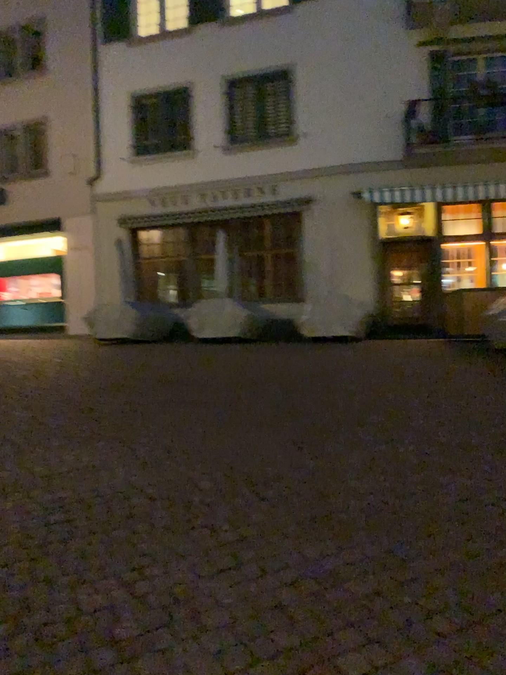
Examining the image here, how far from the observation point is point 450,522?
2750 millimetres

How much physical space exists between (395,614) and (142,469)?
6.79 feet

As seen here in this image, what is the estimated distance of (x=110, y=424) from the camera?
487 cm

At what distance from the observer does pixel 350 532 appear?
8.79ft

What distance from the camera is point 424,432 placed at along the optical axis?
4.31 m

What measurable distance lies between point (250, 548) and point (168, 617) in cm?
59

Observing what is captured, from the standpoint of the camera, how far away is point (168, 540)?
2.66 metres

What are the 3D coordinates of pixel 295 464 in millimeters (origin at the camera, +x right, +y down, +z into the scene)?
(285, 883, 3699)

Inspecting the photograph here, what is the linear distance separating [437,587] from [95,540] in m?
1.56

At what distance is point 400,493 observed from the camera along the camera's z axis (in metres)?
3.13

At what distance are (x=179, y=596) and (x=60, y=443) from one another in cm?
249

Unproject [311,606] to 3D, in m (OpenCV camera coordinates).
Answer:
(0.22, 1.04, 2.10)

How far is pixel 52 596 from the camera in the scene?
2.23 m

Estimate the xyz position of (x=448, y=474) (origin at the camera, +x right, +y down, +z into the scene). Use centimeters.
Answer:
(119, 88, 340)

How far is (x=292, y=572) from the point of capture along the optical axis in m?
2.35

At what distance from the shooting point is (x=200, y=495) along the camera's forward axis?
126 inches

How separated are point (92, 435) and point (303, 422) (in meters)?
1.74
